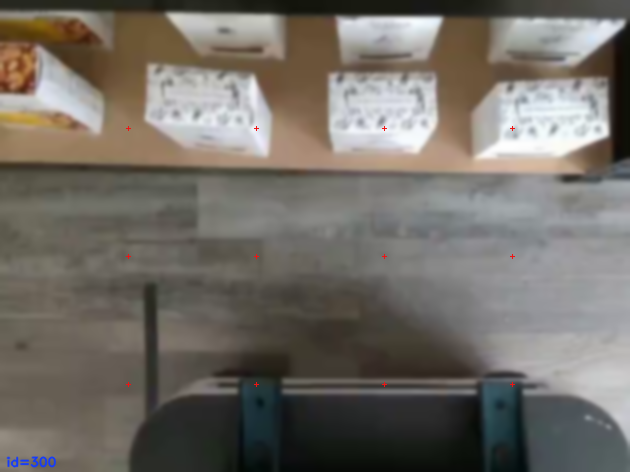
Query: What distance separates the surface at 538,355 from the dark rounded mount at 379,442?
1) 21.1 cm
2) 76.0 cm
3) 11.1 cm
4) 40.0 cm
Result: 4) 40.0 cm
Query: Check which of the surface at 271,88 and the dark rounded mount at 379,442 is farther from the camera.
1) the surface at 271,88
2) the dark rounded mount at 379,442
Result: 1) the surface at 271,88
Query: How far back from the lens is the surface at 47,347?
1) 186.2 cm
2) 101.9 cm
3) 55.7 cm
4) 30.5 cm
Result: 2) 101.9 cm
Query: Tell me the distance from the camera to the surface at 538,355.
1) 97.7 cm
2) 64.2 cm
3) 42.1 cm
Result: 1) 97.7 cm
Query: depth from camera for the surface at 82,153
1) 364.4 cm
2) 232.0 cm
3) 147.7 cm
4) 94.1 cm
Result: 4) 94.1 cm
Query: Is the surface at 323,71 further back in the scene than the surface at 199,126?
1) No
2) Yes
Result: 2) Yes
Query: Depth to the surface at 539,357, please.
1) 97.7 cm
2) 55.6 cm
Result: 1) 97.7 cm
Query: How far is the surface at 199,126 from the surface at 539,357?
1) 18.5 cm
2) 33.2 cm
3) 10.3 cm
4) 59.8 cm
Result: 4) 59.8 cm
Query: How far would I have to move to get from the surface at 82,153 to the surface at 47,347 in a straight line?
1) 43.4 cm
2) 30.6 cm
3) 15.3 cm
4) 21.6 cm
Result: 2) 30.6 cm
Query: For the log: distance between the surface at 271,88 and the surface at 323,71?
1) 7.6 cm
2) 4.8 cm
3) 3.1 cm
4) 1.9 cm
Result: 1) 7.6 cm
